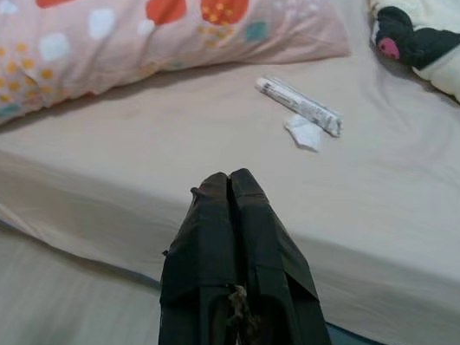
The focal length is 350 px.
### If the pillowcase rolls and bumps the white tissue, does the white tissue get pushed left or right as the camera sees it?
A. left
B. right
B

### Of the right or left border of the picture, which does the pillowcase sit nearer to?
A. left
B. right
A

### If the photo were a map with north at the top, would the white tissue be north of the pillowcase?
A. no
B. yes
A

